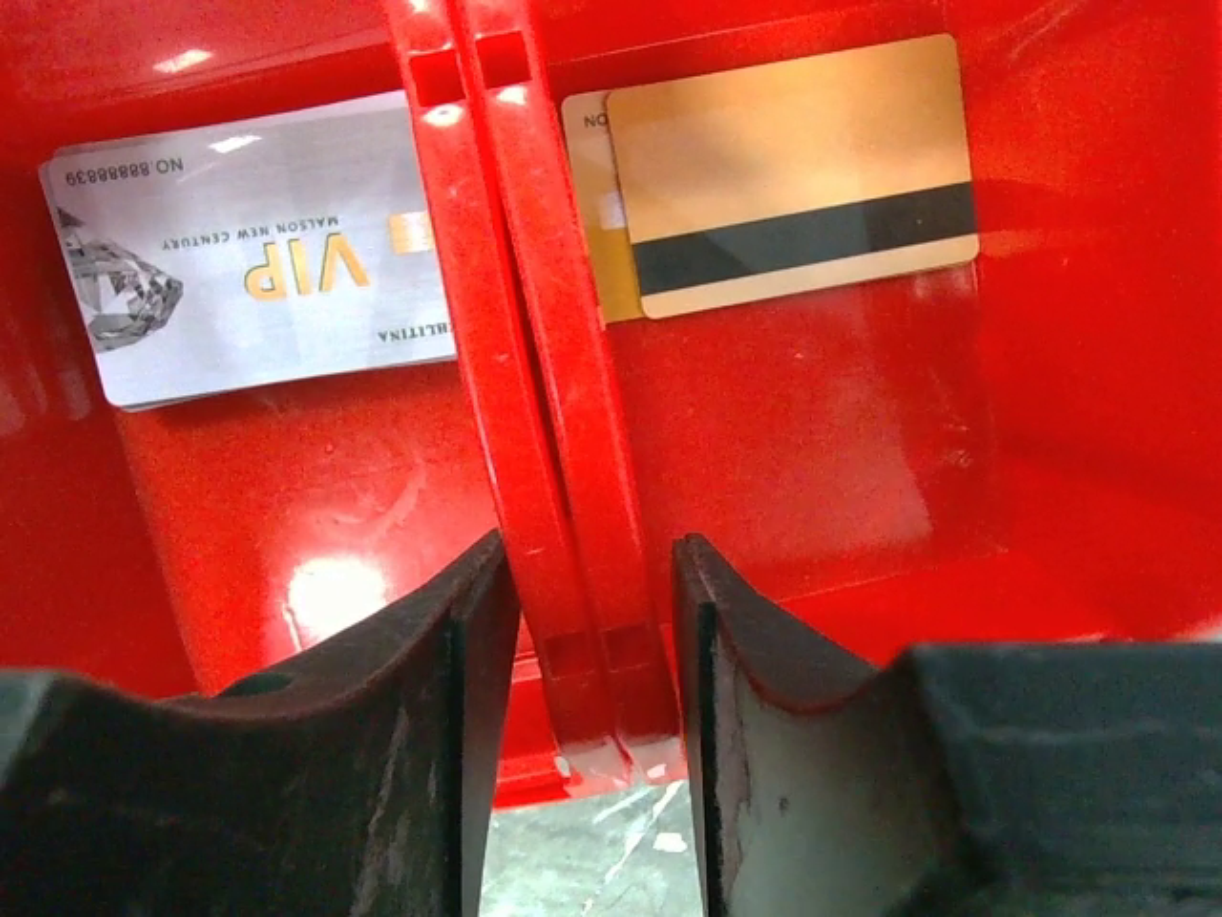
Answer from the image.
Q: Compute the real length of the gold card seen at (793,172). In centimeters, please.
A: I'd say 8.4 centimeters.
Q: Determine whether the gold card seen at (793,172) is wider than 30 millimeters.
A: yes
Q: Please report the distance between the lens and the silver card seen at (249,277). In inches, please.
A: It's 6.3 inches away.
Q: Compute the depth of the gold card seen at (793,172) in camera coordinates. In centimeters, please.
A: Estimated at 17.5 centimeters.
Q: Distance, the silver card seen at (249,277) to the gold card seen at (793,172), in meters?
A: My estimate is 0.124 meters.
